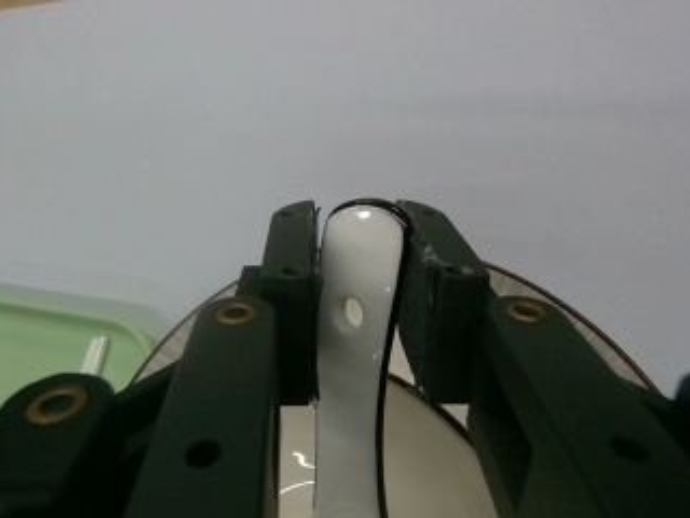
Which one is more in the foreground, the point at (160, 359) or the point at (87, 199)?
The point at (160, 359).
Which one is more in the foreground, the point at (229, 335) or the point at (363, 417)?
The point at (229, 335).
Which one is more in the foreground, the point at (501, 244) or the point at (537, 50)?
The point at (501, 244).
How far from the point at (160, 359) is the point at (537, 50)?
Approximately 20.1 cm.
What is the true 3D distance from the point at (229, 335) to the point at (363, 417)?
Approximately 3.7 cm.
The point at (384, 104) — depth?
Approximately 21.9 cm.
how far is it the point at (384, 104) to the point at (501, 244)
Approximately 8.8 cm.
